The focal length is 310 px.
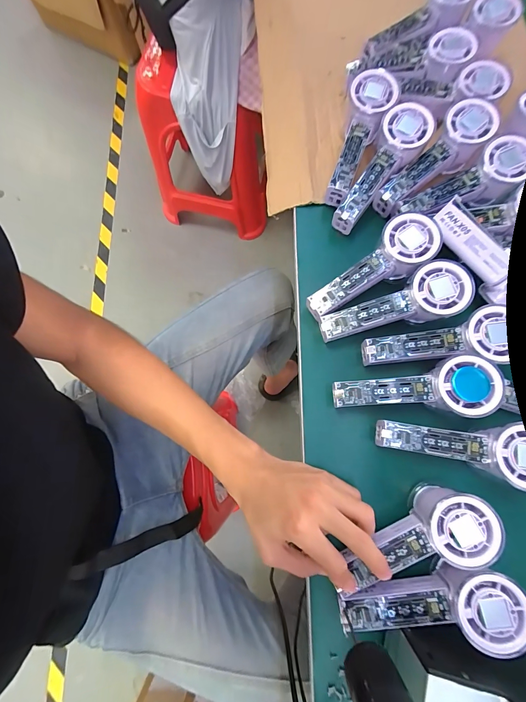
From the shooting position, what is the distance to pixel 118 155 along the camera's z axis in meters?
1.424

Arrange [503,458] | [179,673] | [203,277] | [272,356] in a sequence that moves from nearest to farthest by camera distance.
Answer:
[503,458] → [179,673] → [272,356] → [203,277]

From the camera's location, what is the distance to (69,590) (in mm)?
361

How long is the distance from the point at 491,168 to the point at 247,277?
1.220 feet

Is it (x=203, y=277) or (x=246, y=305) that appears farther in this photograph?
(x=203, y=277)

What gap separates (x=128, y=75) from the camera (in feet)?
4.901

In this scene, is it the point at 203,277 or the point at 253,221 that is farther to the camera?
the point at 203,277

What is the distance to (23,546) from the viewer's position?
0.255m

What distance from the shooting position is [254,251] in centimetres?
132.2

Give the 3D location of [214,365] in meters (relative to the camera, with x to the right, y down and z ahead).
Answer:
(-0.084, 0.025, 0.530)

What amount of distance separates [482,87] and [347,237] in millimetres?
214

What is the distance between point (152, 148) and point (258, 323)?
836 mm

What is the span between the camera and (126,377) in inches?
13.01

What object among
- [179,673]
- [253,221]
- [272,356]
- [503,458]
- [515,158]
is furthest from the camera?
[253,221]

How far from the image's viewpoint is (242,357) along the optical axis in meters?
0.558

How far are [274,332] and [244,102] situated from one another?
616 mm

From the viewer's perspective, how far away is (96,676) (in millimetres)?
919

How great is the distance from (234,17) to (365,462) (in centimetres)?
88.3

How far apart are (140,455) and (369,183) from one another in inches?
18.35

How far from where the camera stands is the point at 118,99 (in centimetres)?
151.4

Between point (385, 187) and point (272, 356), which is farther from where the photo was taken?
point (272, 356)

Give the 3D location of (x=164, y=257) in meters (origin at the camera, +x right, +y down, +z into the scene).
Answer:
(-0.452, -0.430, 1.411)

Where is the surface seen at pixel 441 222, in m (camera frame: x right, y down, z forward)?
(0.187, -0.135, 0.322)
